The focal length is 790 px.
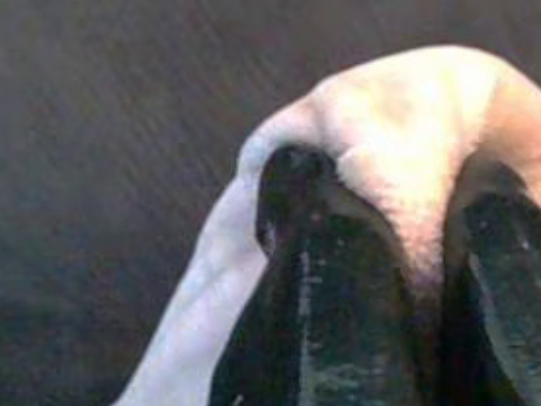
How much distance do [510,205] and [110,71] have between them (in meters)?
0.18

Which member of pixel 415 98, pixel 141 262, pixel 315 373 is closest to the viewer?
pixel 315 373

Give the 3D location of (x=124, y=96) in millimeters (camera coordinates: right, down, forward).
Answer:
(-44, -32, 234)

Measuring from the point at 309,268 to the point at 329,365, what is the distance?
11mm

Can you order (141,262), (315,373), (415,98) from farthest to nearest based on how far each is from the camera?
(141,262) → (415,98) → (315,373)

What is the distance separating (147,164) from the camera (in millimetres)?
229

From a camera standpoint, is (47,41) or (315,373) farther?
(47,41)

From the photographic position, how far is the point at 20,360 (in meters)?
0.25

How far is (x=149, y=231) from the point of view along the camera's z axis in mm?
229

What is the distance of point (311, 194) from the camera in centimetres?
7.9

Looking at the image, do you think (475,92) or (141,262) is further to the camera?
(141,262)

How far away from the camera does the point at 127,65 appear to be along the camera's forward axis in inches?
9.28

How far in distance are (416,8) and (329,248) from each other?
17.0 centimetres

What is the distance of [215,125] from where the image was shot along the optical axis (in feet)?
0.74

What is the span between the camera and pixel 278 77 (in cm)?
22.6

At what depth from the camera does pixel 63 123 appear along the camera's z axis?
0.23 metres

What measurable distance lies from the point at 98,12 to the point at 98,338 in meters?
0.10

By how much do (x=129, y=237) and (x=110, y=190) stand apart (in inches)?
0.59

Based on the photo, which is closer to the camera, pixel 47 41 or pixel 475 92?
pixel 475 92

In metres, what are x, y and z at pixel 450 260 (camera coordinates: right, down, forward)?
(0.017, 0.005, 0.073)

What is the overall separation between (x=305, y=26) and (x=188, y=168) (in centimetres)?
5.4

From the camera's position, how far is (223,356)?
0.07 metres

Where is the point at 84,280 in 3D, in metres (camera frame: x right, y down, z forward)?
(-0.055, 0.023, 0.235)
